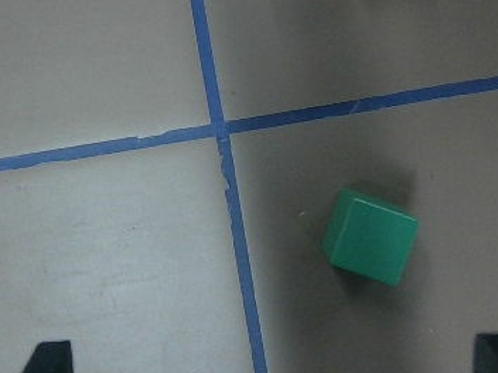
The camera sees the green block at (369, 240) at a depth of 44.7 centimeters.
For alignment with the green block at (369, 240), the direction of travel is right.
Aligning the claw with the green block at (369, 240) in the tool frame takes 8.9 centimeters right and 5.9 centimeters down.
